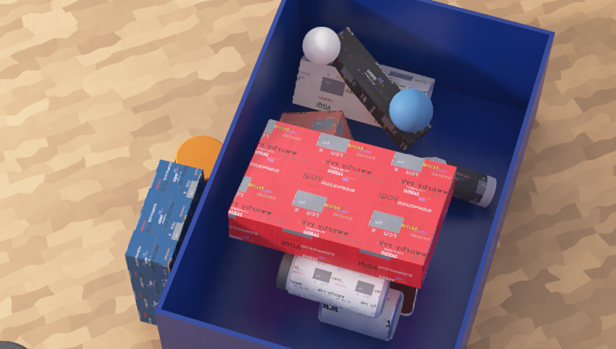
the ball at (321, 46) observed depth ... 7.7 feet
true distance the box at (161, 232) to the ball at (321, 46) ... 1.3 feet
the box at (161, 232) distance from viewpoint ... 7.1 feet
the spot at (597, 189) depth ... 8.1 feet
